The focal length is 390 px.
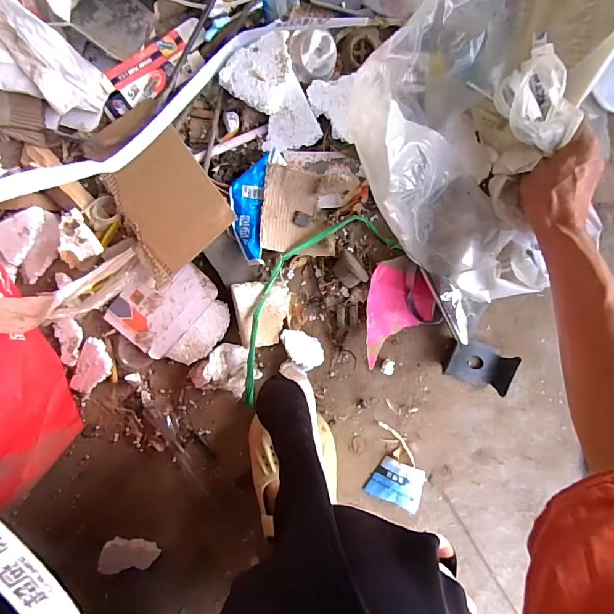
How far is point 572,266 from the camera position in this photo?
342mm

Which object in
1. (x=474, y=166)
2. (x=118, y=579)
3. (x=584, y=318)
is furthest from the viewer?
(x=118, y=579)

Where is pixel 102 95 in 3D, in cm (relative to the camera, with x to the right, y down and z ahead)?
(-21.3, -22.0, 40.5)

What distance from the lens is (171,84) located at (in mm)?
405

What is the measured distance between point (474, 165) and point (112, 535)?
2.043ft

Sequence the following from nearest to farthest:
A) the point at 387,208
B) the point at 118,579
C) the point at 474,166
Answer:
1. the point at 387,208
2. the point at 474,166
3. the point at 118,579

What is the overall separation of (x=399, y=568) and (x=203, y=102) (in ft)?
1.48

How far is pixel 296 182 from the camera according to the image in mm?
420

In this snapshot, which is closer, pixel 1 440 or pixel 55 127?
pixel 1 440

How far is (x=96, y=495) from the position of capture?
477 mm

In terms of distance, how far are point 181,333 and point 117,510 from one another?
24.5cm

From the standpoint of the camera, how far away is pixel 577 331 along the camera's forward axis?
1.084ft

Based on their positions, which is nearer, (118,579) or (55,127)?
(55,127)

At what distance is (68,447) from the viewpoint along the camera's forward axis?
0.46 metres

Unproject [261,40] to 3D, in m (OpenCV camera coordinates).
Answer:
(-0.047, -0.272, 0.397)

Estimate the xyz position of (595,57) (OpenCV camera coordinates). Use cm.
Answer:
(26.1, -22.5, 35.1)

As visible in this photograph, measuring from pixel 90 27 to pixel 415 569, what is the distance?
52.4 centimetres

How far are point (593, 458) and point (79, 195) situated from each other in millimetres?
539

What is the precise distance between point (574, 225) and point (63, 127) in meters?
0.52

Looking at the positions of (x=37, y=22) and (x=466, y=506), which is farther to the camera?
(x=466, y=506)

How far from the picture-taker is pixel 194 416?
0.47 meters

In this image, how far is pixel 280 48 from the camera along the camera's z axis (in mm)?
395

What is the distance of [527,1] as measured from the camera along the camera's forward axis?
1.376 ft
